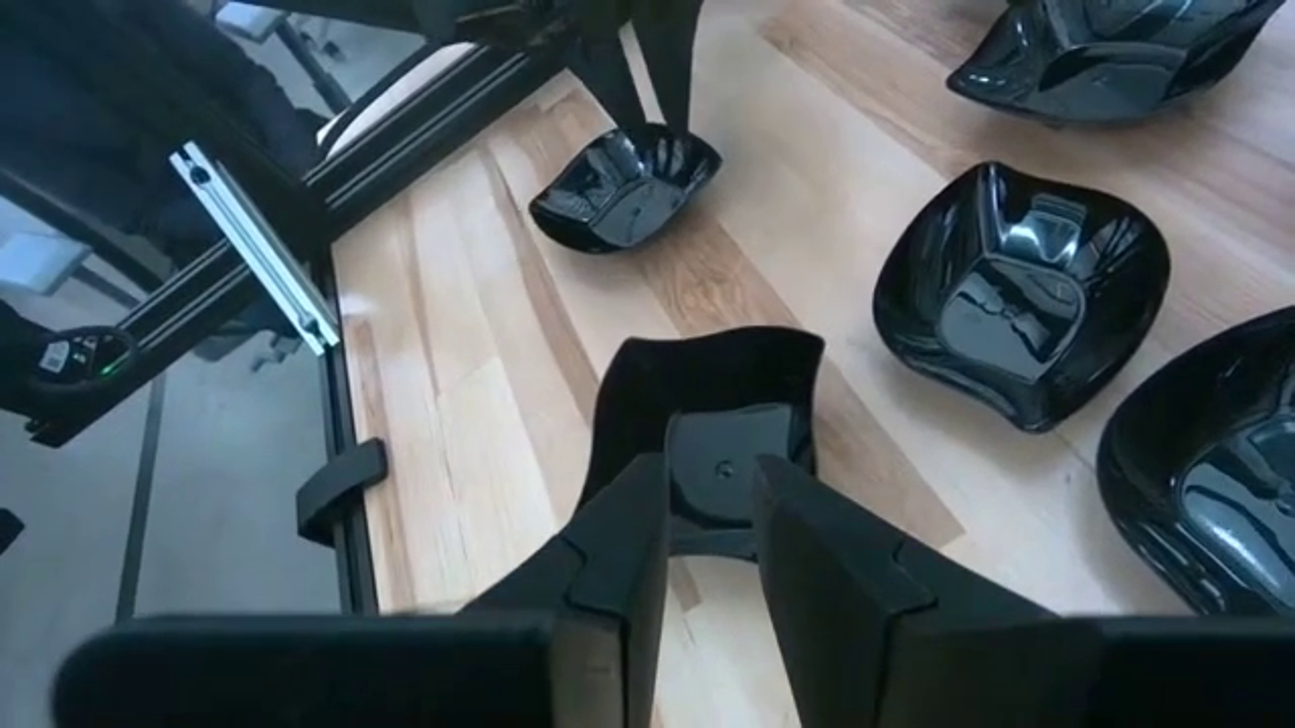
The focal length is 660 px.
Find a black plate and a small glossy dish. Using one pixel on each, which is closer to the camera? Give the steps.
Black plate: at (1022, 282), depth ~ 21.4 cm
Small glossy dish: at (644, 168), depth ~ 32.4 cm
Comparison: 21.4 < 32.4
Closer: black plate
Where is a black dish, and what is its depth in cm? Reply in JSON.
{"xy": [1085, 61], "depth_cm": 24.0}
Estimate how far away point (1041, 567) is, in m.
0.192
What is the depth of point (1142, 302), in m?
0.193
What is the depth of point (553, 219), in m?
0.334
